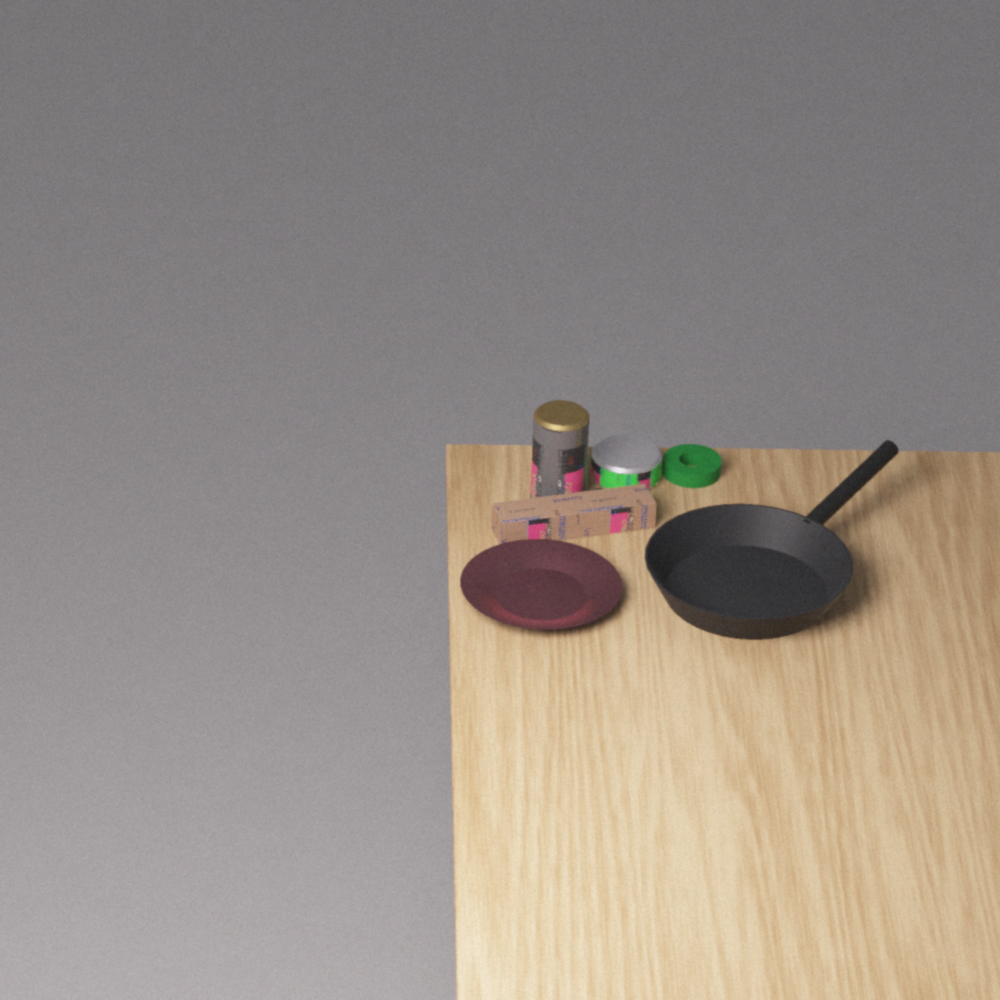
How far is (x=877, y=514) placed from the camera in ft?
15.610

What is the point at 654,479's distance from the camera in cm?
478.3

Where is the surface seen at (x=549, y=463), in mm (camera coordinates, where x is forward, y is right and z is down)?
(4699, 58, -43)

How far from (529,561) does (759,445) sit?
1898 millimetres

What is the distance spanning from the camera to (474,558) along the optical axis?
461.7cm

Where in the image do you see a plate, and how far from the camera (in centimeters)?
(541,584), 460.3 centimeters

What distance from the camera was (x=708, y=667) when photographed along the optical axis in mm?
4480

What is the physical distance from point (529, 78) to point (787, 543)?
3033 mm

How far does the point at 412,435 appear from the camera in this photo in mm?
6478

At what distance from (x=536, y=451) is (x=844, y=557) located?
0.388 metres

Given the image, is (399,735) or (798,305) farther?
(798,305)

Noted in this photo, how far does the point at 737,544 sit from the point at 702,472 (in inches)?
5.49

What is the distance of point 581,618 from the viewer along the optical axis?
178.35 inches

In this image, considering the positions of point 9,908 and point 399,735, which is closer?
point 9,908

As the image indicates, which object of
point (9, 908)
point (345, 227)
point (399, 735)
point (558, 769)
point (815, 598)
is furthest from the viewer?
point (345, 227)

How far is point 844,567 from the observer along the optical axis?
15.076 ft

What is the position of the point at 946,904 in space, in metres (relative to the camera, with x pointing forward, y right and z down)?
(4.134, 0.462, 0.419)

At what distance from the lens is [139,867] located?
18.066 feet
